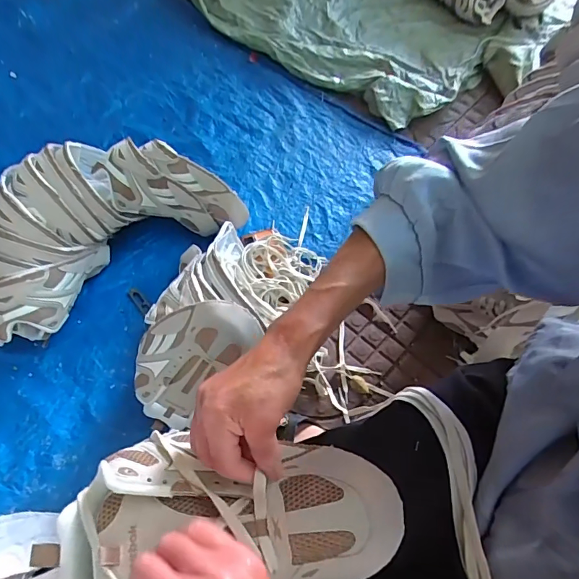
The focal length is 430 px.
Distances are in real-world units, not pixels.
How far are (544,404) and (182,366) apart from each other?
0.409 m

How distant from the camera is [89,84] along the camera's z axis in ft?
3.323

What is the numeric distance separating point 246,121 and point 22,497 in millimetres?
876

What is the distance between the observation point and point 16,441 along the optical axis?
0.613 meters

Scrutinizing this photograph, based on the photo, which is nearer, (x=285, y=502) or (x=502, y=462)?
(x=285, y=502)

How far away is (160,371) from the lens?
57.4cm

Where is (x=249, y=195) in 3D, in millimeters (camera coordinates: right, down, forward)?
(-90, -197, 929)

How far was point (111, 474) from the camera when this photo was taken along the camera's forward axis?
0.943 ft

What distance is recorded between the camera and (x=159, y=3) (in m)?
1.149

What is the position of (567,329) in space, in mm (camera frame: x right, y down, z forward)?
(234, 36, 387)

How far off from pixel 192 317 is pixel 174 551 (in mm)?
359

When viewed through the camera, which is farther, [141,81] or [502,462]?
[141,81]

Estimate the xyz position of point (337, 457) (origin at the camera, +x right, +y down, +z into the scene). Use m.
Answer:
(0.036, 0.129, 0.324)

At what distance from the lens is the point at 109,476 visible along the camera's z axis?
28.5 centimetres

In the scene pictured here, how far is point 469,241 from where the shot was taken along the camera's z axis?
35.7cm

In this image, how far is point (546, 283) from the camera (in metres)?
0.347

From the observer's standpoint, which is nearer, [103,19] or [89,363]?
[89,363]

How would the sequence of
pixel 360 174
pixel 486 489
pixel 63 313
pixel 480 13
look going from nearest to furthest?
pixel 486 489 < pixel 63 313 < pixel 360 174 < pixel 480 13

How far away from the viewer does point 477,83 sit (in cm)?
119.3

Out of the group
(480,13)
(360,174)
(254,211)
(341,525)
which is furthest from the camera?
(480,13)

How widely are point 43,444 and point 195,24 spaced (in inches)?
43.53

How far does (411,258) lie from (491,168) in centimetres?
7.9

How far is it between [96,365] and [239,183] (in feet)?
1.592
